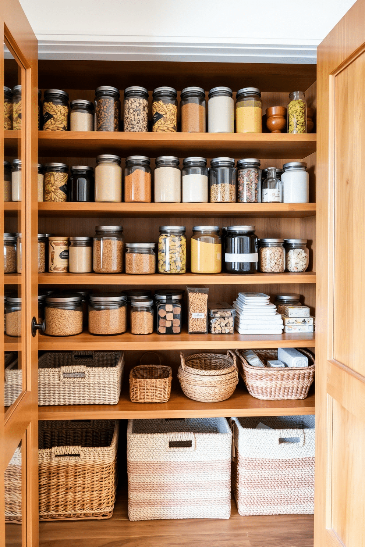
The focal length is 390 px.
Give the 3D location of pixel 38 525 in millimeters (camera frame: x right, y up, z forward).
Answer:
(-528, -921, 1413)

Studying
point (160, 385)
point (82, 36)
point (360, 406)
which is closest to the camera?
point (360, 406)

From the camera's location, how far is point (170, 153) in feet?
6.06

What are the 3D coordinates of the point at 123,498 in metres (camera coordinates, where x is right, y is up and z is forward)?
(-0.29, -1.09, 1.88)

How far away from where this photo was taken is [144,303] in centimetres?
174

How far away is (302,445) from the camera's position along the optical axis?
1.75m

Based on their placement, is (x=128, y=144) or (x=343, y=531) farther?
(x=128, y=144)

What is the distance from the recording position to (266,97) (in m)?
2.02

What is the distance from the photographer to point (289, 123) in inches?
67.2

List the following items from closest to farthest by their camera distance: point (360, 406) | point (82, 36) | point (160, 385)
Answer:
point (360, 406)
point (82, 36)
point (160, 385)

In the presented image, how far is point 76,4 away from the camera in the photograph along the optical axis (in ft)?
4.70

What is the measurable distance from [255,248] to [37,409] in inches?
43.2

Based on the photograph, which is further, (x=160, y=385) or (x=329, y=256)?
(x=160, y=385)

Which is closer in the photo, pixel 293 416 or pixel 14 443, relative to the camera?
pixel 14 443

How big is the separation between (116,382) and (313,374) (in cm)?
90

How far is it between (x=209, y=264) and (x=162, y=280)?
219mm

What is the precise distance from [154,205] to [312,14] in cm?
94

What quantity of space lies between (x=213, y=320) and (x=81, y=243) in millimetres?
691

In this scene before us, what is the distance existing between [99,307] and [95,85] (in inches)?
43.6

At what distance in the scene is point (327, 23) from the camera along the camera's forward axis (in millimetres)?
1470

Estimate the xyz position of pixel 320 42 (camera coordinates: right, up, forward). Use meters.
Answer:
(0.53, 0.89, 1.48)

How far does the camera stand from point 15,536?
3.79ft

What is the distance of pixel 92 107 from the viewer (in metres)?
1.70
